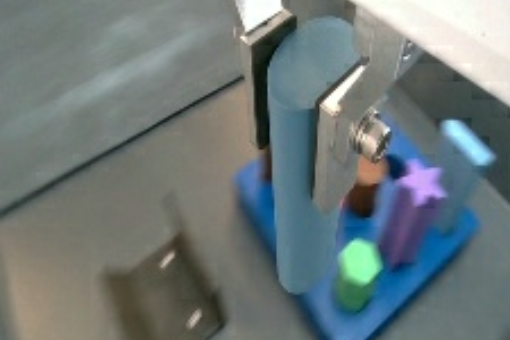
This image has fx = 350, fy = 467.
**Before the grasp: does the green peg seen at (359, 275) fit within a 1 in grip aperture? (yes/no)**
No

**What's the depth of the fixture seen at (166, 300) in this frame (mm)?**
That's 443 mm.

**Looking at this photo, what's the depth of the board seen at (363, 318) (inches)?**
The camera is 15 in from the board seen at (363, 318).

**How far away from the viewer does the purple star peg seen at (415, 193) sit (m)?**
It's 0.34 m away.

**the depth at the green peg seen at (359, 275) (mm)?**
355 mm.

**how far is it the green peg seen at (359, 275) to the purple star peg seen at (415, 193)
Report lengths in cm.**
It comes to 8 cm.

